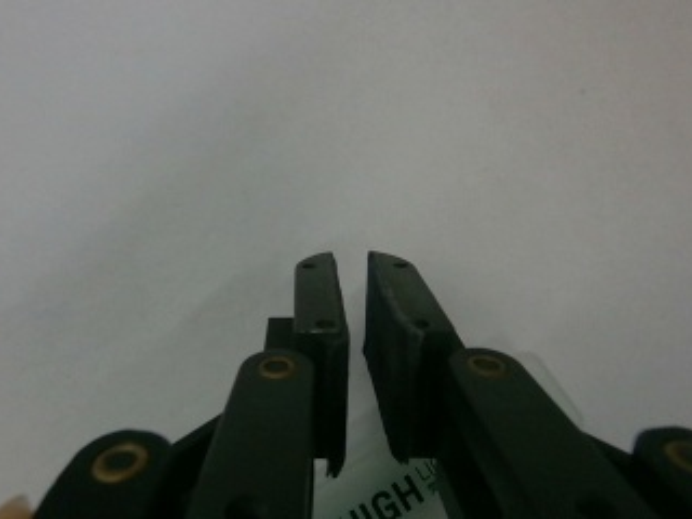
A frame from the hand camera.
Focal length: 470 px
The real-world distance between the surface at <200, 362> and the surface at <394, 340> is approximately 71 mm.
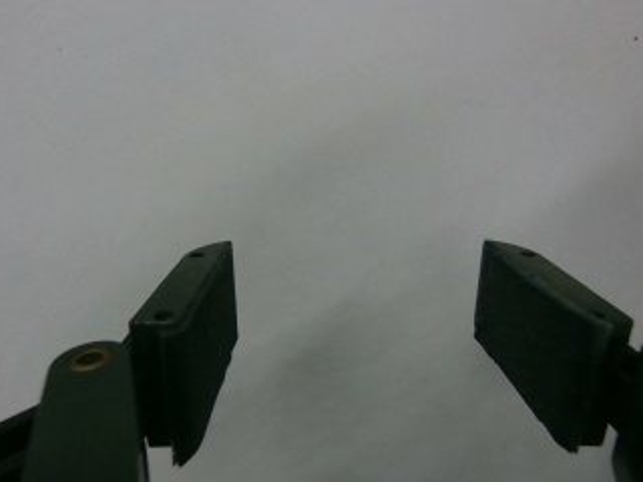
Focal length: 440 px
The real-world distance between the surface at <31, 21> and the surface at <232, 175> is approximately 161 mm.
